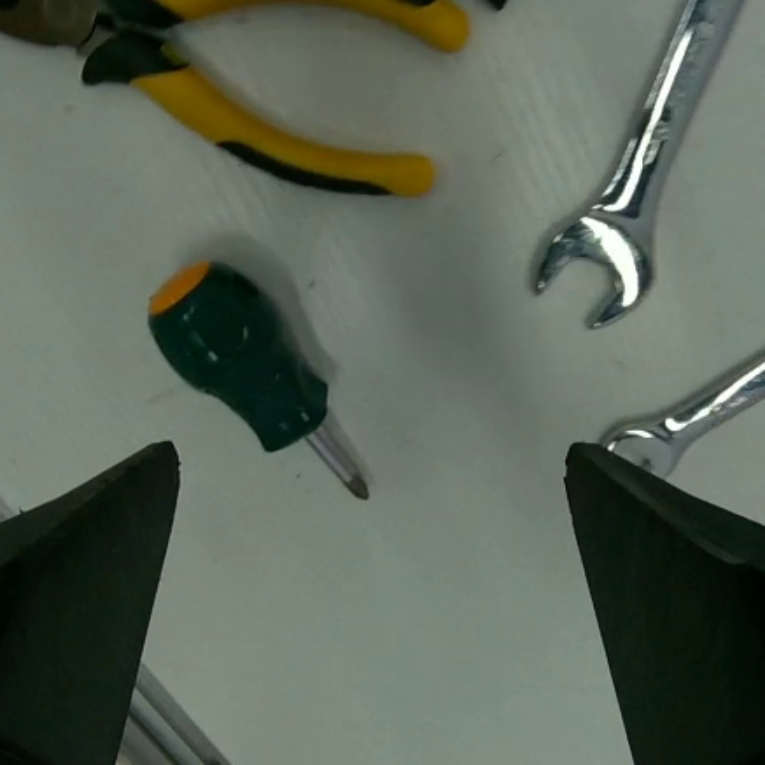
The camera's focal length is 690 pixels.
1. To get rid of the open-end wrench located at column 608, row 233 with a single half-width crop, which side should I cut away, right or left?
right
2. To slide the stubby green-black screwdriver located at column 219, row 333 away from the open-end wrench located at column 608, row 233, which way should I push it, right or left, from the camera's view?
left
